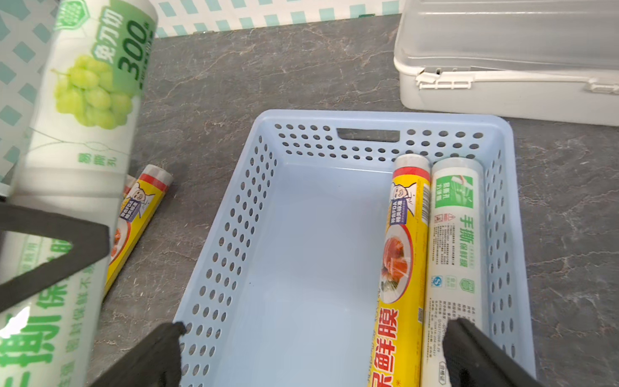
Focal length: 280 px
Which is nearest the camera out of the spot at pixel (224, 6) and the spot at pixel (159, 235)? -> The spot at pixel (159, 235).
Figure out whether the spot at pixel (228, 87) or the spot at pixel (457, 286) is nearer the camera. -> The spot at pixel (457, 286).
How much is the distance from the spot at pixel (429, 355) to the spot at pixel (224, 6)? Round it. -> About 67 cm.
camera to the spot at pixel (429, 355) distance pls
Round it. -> About 22 cm.
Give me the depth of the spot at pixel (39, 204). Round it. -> About 13 cm.
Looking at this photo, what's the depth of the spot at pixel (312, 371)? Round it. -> About 27 cm.
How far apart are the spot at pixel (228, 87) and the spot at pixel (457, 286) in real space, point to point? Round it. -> About 46 cm.
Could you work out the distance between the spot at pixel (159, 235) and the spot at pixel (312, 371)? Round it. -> About 26 cm.
